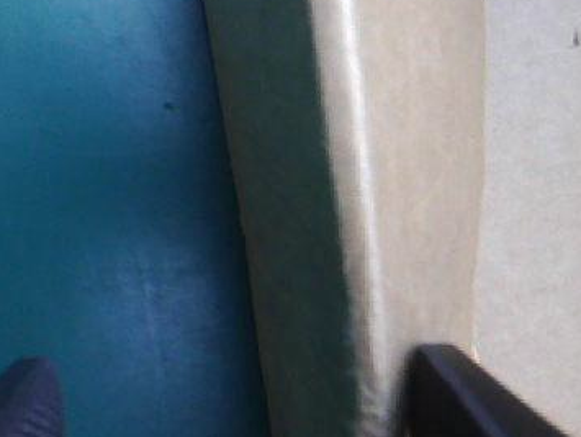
what is distance of point <121, 364> to the camera
I need it in centimeters. Format: JSON -> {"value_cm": 20.6}
How far is point <503, 328> from me, looking through this camera (centimeters)? Format: JSON -> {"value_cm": 22.4}
For point <391, 364> and point <97, 172>, which is farther from the camera? Format: JSON -> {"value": "point <97, 172>"}
how much farther is point <508, 344> compared to point <172, 63>
I need it in centimeters. Format: JSON -> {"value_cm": 3.3}
How far from the camera would you say point <156, 282> is (centimeters)? Format: JSON -> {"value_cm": 20.3}
